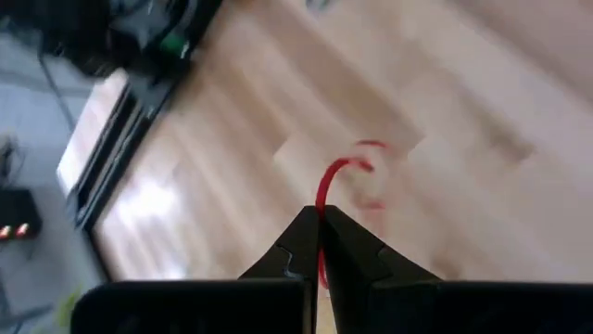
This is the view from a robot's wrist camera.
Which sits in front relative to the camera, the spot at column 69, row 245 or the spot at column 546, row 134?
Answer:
The spot at column 546, row 134.
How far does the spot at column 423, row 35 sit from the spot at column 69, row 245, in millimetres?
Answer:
~3265 mm.
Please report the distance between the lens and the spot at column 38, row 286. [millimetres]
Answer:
~2944 mm.
